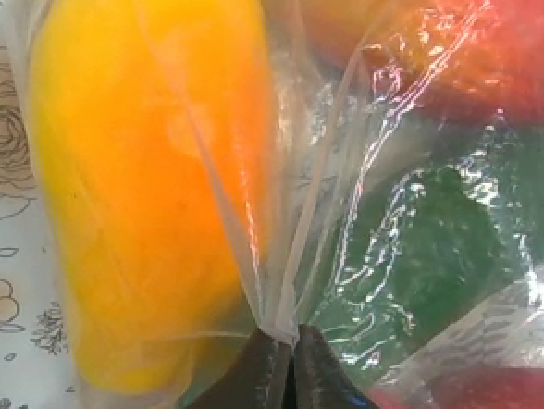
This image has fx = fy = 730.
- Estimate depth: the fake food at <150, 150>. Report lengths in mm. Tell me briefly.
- It's 164 millimeters away.
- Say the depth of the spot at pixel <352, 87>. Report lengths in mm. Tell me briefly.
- It's 200 millimeters away.
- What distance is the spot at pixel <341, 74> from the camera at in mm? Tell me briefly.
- 199 millimeters or so.
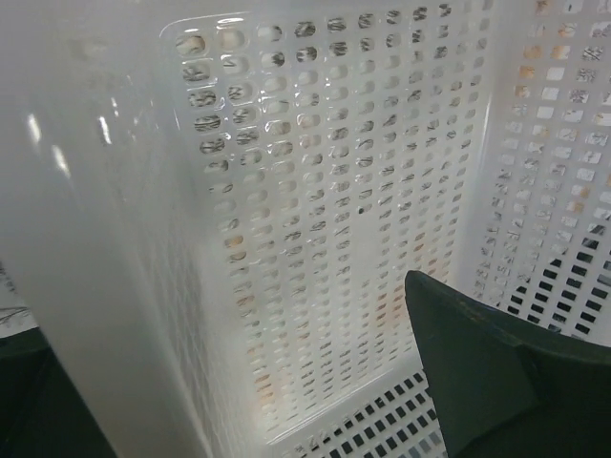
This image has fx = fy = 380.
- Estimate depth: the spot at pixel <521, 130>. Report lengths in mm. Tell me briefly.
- It's 241 millimeters away.
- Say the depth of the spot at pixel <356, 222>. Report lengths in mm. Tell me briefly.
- It's 225 millimeters away.
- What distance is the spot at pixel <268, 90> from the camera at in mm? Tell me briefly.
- 162 millimeters or so.
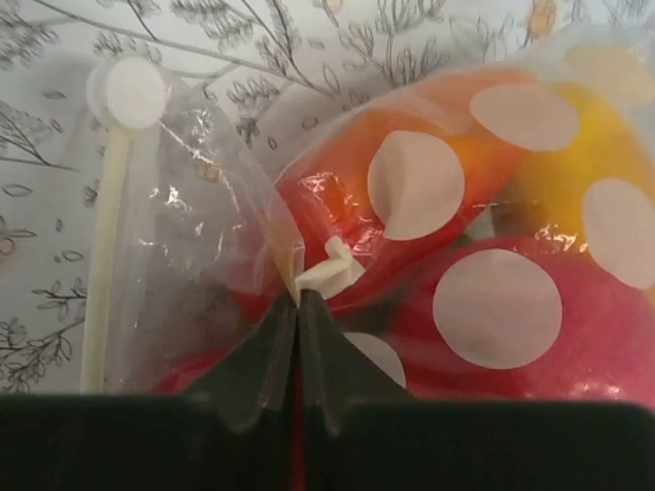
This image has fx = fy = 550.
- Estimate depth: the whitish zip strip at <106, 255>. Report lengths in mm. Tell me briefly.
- It's 155 millimeters away.
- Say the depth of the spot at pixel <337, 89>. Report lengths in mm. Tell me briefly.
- It's 192 millimeters away.
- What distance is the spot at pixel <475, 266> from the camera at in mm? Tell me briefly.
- 146 millimeters or so.
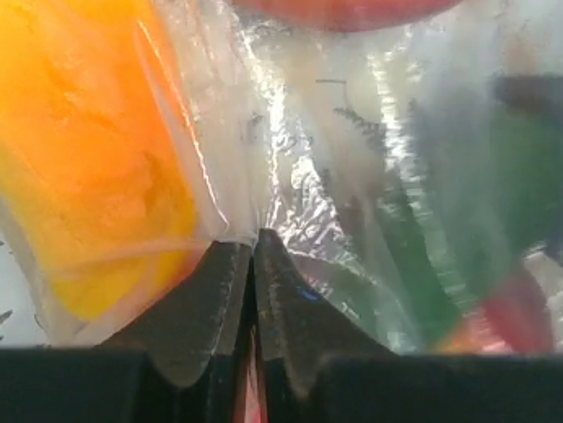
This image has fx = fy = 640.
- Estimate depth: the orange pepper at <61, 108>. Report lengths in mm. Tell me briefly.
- It's 146 millimeters away.
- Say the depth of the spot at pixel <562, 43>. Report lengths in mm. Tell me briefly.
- It's 237 millimeters away.
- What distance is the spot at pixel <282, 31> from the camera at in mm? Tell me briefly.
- 198 millimeters or so.
